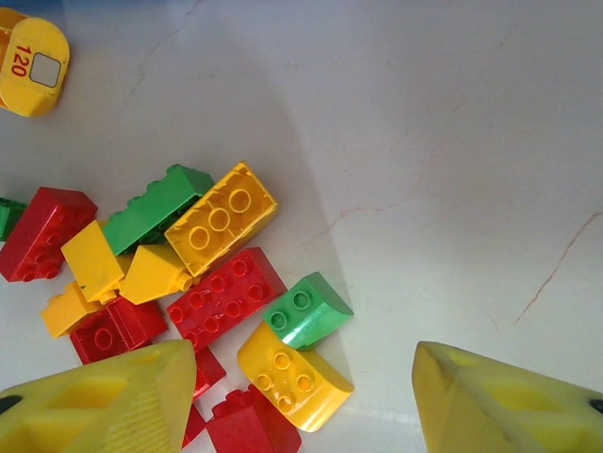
1. The curved yellow brick at x=291, y=374: less than 0.1 metres from camera? (yes/no)
no
2. Q: distance between the curved yellow brick at x=291, y=374 and the green brick at x=306, y=310? Give it in meters.
About 0.039 metres, straight-line.
3. Report the depth value at the green brick at x=306, y=310. Give it in meters.
0.183 metres.
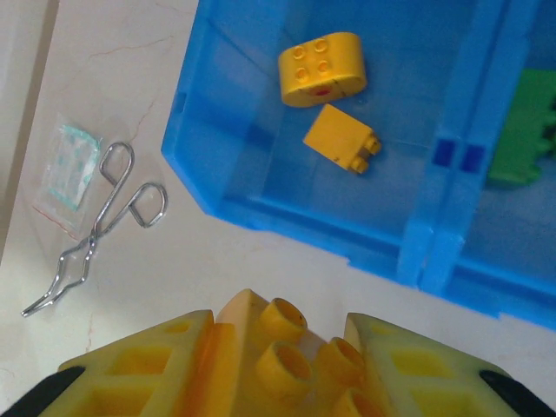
4. The blue tray at x=287, y=217: less than 0.1 metres from camera? (yes/no)
no
5. Q: distance between the spot at x=91, y=364 and the blue tray at x=287, y=217? Give it in meters.
About 0.177 metres, straight-line.
6. Report the depth value at the spot at x=440, y=164. Give it in meters.
0.136 metres.
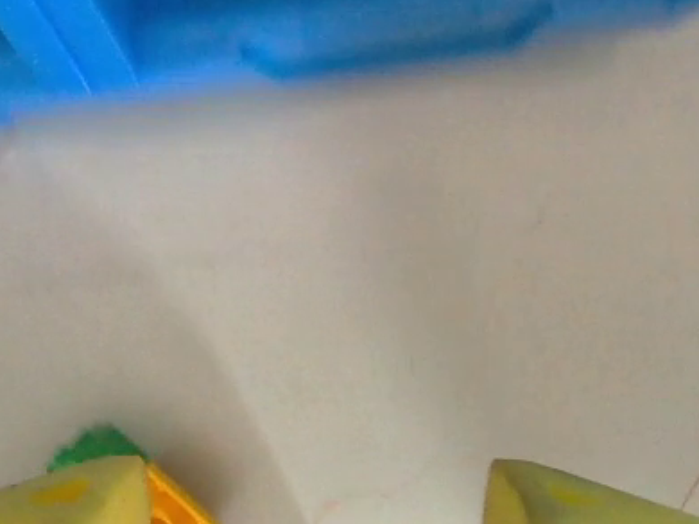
7. The spot at x=275, y=83: less than 0.5 metres from camera? (yes/no)
yes
8. Q: distance between the spot at x=9, y=252 and the spot at x=440, y=302? Give it in meters.
About 0.147 metres, straight-line.
9. Report the depth value at the spot at x=535, y=51. Give it in meters.
0.219 metres.
